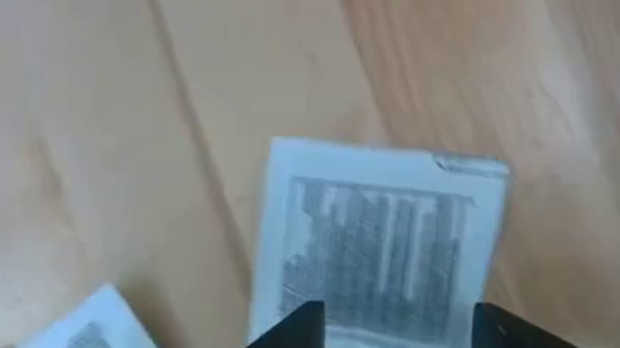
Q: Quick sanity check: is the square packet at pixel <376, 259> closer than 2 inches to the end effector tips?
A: Yes
